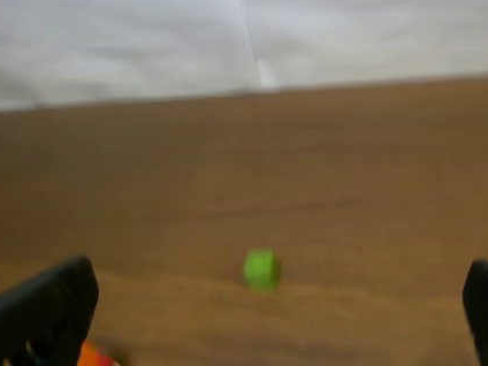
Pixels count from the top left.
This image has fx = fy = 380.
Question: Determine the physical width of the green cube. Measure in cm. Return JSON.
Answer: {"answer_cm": 4.0}

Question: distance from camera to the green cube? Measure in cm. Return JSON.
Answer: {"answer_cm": 36.4}

